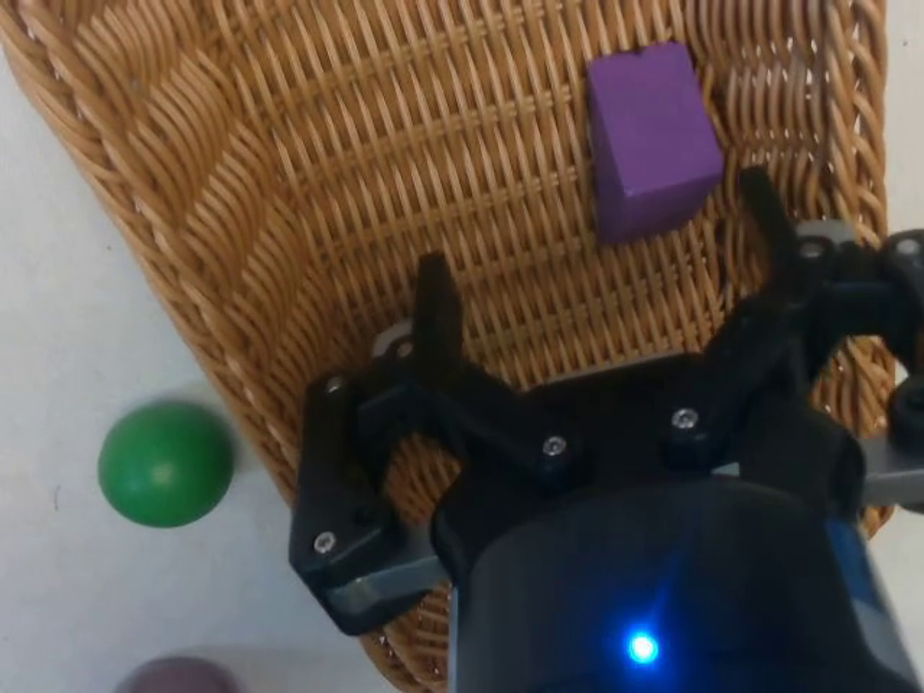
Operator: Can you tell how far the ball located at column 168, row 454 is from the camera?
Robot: Approx. 0.294 meters.
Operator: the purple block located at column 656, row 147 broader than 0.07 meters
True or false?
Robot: False.
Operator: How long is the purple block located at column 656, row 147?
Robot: Approx. 0.055 meters.
